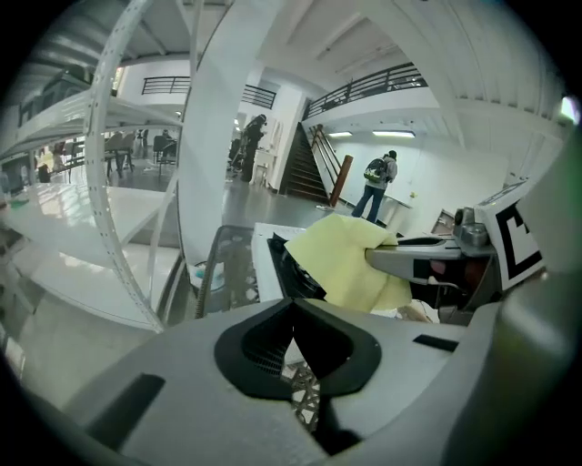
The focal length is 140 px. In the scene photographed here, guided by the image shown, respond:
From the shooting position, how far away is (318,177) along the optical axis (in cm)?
372.5

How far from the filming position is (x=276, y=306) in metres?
0.090

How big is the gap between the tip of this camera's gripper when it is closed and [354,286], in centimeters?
7.6

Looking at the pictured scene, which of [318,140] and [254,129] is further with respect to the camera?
[318,140]

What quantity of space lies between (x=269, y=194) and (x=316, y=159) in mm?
2379

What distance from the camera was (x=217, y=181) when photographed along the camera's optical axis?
691mm

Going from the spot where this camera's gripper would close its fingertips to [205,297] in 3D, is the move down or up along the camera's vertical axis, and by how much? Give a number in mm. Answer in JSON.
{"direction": "down", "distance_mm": 81}

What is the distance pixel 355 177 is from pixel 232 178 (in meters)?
3.440

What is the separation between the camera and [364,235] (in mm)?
144

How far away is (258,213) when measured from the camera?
191.8cm

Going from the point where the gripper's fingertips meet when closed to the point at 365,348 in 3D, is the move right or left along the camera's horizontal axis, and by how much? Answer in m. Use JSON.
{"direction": "right", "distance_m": 0.024}

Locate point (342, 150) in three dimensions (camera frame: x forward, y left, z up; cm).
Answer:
(416.1, -178.9, 270.9)

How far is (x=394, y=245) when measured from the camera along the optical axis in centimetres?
13.5

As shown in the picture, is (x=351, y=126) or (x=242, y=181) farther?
(x=351, y=126)

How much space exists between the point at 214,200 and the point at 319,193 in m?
3.041

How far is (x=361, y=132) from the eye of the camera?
3.463 m

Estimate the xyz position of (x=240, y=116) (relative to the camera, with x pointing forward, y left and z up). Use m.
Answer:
(3.969, 1.808, 4.124)

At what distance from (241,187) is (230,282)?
2.689 m

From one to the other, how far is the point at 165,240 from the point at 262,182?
2.660 m

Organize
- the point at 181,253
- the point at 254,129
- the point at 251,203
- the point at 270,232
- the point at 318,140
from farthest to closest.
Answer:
the point at 318,140 → the point at 254,129 → the point at 251,203 → the point at 181,253 → the point at 270,232

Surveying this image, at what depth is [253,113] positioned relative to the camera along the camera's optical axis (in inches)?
161.38

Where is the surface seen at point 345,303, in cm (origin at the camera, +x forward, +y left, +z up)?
(14.1, -6.4, -8.6)

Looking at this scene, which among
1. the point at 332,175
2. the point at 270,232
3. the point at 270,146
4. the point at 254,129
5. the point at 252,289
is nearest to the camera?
the point at 252,289

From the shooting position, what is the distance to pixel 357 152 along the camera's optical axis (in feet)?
11.949

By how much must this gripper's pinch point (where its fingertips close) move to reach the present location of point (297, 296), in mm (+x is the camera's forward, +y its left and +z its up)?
(94, -4, -53)

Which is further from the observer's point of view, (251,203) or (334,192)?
(334,192)

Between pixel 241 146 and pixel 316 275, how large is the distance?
3319 millimetres
